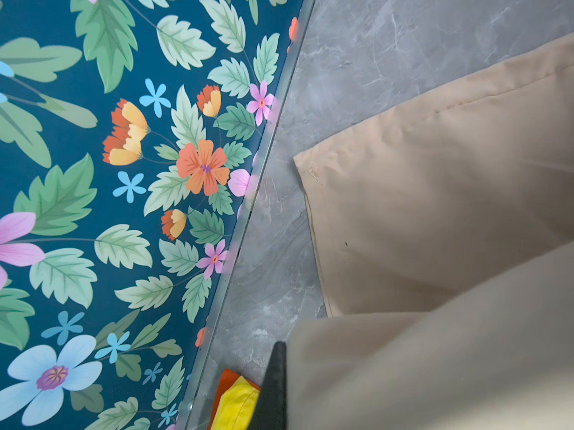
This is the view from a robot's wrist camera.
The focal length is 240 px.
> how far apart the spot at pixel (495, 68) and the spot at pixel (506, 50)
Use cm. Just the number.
1.8
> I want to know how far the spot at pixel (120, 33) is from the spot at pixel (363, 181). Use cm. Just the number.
28.5
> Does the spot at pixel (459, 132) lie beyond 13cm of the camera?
yes
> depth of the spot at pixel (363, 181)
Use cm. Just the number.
29.3
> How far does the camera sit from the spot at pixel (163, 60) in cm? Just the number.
26.2
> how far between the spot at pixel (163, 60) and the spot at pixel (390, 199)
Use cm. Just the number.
28.8
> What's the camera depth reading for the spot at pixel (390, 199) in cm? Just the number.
27.4
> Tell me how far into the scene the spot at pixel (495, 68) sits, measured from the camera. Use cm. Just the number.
24.1
